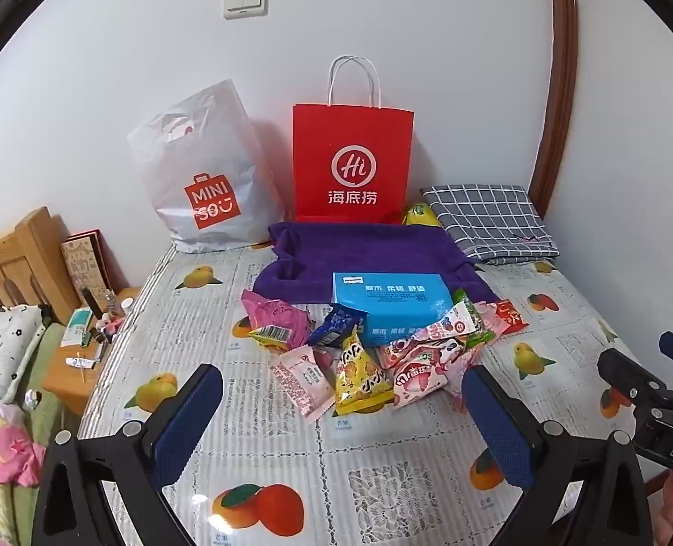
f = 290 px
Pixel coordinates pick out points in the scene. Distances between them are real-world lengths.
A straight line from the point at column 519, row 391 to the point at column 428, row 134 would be 57.6 cm long.
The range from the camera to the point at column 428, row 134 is 60.5 cm.
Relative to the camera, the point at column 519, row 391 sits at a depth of 28.7 cm.
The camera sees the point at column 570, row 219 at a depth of 60.2 cm.
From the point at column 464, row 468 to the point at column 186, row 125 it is 58.8 cm.
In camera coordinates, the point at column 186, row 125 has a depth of 37.1 cm.
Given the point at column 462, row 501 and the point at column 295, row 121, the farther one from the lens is the point at column 295, row 121.
